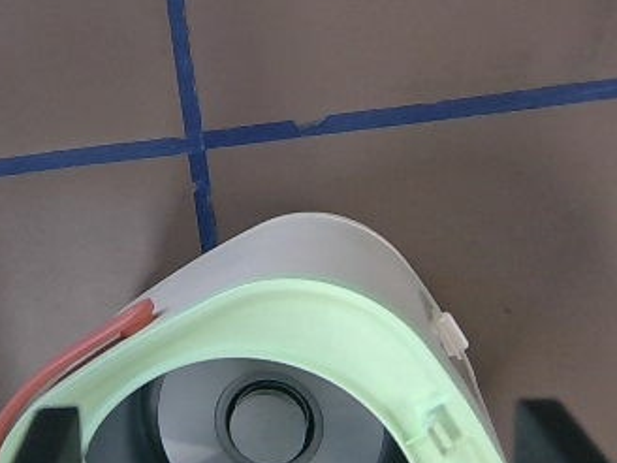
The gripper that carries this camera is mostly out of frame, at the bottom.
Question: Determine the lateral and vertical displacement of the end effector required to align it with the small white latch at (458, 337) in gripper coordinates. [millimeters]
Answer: 85 mm to the right, 55 mm down

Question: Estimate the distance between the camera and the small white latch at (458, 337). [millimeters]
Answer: approximately 374 mm

